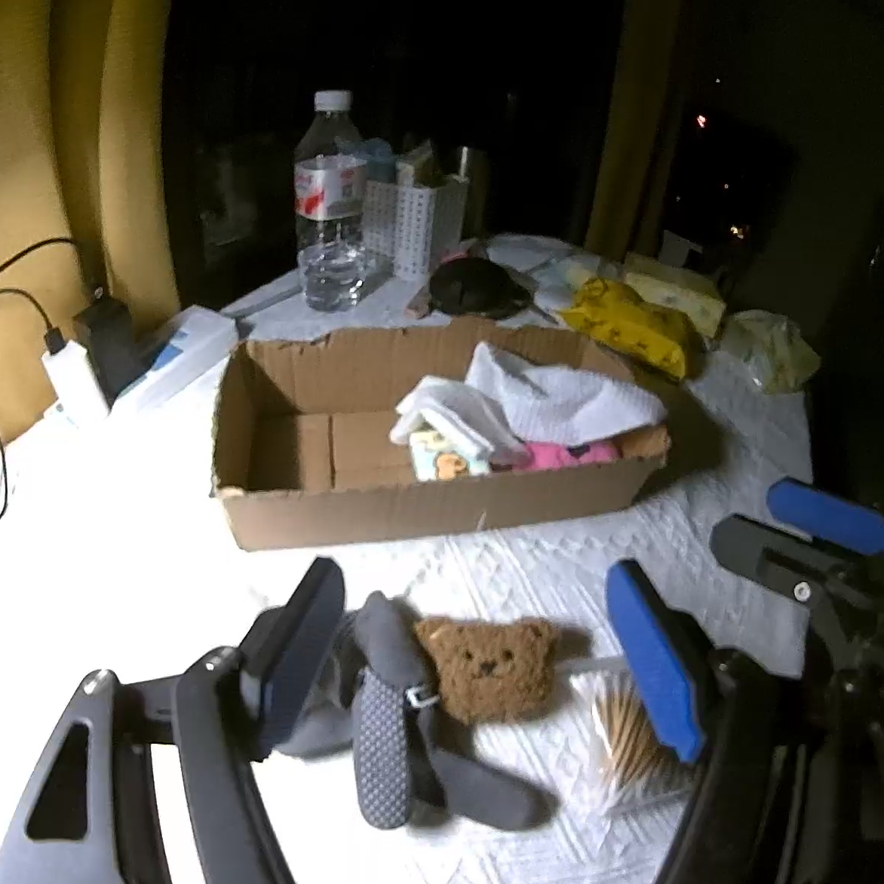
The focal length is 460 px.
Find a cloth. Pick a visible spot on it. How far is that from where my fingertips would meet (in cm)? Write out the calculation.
Where the fingertips would meet: at (469, 568), depth ≈ 13.1 cm
Cloth: at (564, 406), depth ≈ 27.2 cm
Ahead = object depth - fingertip depth = 27.2 - 13.1 = 14.1 cm
Right of the fingertips ≈ 5.7 cm
Down from the fingertips ≈ -5.9 cm
Distance = √(ahead² + right² + down²) = √(14.1² + 5.7² + (-5.9)²) = 16.3 cm
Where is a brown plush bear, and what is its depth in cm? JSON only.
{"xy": [493, 668], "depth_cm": 19.1}
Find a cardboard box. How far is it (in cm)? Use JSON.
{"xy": [308, 468], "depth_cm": 28.6}
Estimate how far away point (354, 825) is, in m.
0.149
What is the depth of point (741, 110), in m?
1.256
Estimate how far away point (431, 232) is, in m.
0.469
